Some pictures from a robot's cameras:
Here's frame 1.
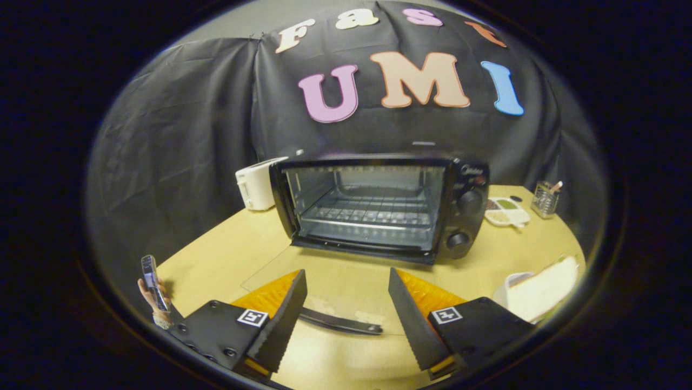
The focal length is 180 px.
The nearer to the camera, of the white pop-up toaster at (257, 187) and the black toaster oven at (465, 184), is the black toaster oven.
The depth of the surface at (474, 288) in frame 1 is 19.9 centimeters.
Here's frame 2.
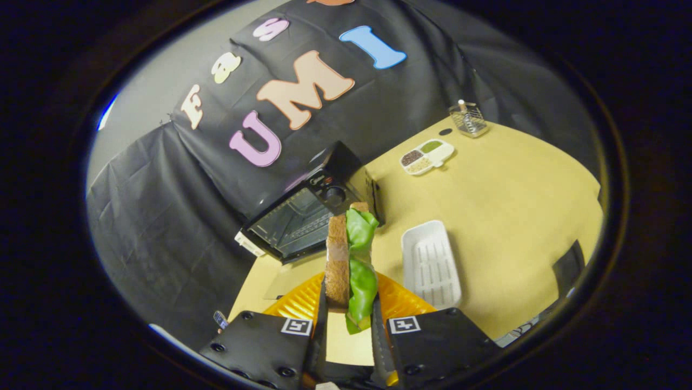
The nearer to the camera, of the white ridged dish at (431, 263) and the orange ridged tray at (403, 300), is the orange ridged tray.
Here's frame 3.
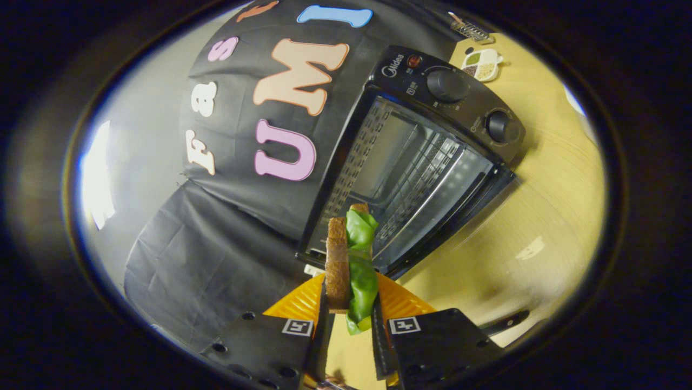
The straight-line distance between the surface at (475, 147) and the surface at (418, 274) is 24.3 centimeters.
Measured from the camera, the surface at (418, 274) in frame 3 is 26.7 centimeters away.
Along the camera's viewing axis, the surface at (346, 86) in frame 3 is 48.1 centimeters out.
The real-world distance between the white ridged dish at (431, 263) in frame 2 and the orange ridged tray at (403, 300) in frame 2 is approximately 17.4 centimeters.
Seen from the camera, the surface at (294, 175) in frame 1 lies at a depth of 30.6 centimeters.
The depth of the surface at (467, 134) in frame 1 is 52.3 centimeters.
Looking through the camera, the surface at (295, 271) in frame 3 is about 83.1 centimeters away.
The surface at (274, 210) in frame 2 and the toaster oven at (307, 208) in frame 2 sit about 25.1 centimeters from each other.
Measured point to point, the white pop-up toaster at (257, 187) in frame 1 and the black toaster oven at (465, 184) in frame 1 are 56.7 centimeters apart.
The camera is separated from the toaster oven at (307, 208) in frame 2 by 63.0 centimeters.
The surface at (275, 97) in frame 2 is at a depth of 59.7 centimeters.
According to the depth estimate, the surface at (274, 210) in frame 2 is 38.0 centimeters from the camera.
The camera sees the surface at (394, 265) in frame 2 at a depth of 29.8 centimeters.
